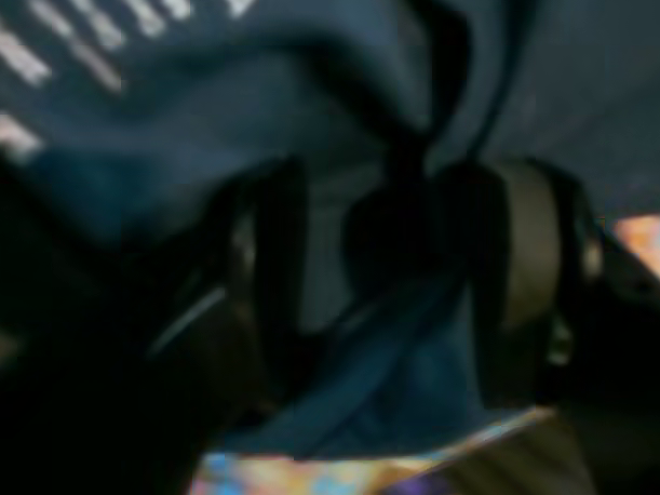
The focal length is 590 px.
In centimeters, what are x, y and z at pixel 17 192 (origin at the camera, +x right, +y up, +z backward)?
(-5.1, 0.9, -10.5)

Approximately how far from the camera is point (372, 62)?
0.11m

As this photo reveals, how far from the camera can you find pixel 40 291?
11.1 cm

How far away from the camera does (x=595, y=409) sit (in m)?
0.08

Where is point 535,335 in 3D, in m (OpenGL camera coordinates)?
(0.031, -0.013, -0.086)

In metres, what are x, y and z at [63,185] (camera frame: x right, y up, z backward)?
(-0.044, 0.011, -0.105)

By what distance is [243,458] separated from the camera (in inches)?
5.43

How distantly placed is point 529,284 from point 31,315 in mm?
86

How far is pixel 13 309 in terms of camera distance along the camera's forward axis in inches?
4.36

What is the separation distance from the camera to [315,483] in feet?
0.47

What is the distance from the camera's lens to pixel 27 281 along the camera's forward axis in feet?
0.36

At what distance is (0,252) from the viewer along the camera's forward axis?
0.354 ft

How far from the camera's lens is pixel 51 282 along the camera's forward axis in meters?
0.11
